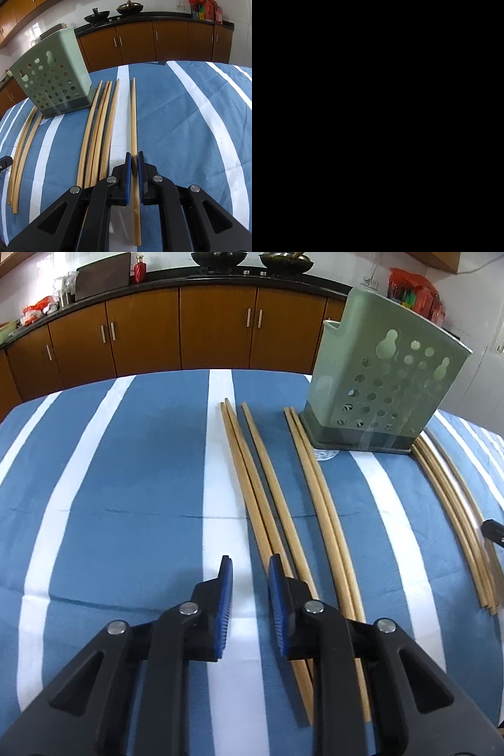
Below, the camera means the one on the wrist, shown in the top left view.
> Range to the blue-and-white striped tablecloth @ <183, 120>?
Approximately 0.151 meters.
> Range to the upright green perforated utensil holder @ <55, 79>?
Approximately 0.160 meters.
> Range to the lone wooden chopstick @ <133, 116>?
Approximately 0.171 meters.
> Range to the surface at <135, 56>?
Approximately 1.175 meters.
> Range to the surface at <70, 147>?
Approximately 0.161 meters.
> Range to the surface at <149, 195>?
Approximately 0.065 meters.
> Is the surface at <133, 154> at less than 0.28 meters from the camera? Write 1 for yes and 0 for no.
1
